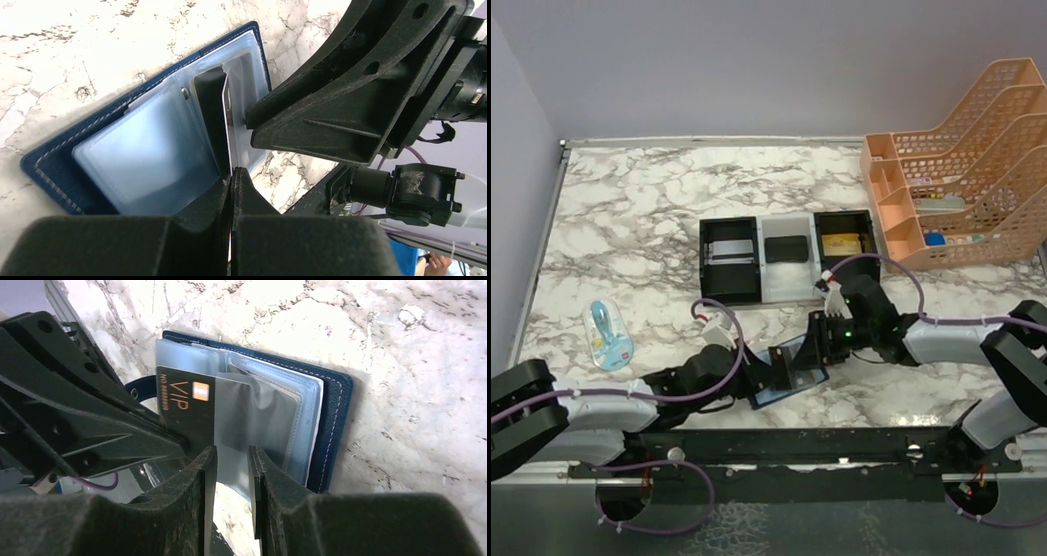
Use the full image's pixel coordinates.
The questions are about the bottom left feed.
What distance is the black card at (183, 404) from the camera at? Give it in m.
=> The depth is 0.149 m.
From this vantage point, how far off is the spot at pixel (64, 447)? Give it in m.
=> Depth: 0.159 m.
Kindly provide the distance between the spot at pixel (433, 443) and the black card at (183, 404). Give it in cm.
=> Looks like 12.3 cm.
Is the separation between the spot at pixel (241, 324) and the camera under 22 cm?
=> yes
